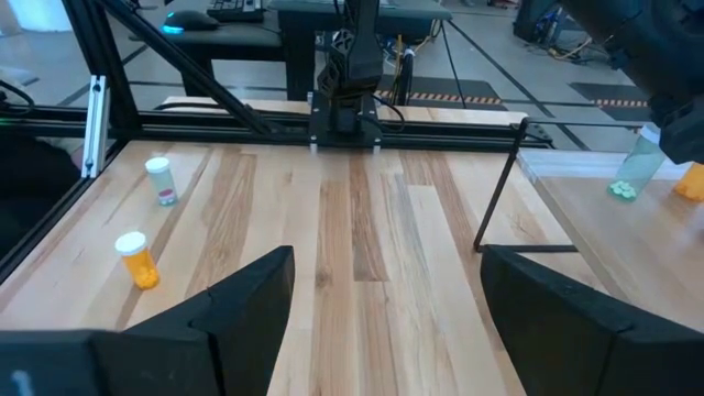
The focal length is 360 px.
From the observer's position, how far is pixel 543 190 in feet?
1.026

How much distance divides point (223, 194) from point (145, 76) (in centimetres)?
287.2

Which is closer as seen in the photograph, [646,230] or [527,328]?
[527,328]

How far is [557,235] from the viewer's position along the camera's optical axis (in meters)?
0.483

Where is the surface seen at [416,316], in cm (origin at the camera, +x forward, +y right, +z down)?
(37.1, 6.1, 12.1)

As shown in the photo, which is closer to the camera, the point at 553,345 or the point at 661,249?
the point at 553,345

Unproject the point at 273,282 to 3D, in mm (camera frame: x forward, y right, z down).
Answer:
(85, -20, 20)

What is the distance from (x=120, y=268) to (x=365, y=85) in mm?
406

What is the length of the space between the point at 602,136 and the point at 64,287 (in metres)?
3.109

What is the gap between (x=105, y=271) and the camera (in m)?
0.386

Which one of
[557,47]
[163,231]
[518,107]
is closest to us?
[163,231]

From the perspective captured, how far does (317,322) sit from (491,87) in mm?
3230

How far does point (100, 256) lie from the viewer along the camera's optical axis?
1.314ft

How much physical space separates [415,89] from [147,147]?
8.748ft

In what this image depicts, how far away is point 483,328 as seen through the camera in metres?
0.365

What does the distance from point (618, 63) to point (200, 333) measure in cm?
31.1

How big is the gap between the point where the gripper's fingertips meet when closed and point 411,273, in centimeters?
31.8

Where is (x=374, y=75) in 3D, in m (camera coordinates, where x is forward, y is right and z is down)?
(0.534, 0.026, -0.186)

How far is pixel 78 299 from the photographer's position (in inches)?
14.04

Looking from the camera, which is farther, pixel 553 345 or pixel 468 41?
pixel 468 41

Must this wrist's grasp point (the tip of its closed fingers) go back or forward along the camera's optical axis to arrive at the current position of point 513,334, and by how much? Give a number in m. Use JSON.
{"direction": "back", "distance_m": 0.021}

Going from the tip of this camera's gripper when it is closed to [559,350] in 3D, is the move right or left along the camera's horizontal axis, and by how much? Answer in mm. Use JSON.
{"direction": "right", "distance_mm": 30}

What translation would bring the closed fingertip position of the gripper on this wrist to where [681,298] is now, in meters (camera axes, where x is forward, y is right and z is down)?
(0.115, 0.195, 0.044)

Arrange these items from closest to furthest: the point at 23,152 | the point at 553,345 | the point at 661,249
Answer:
the point at 553,345, the point at 661,249, the point at 23,152

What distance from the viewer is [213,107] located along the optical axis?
68.4cm

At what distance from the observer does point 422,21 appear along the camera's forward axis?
0.941 m

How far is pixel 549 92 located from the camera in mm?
3134
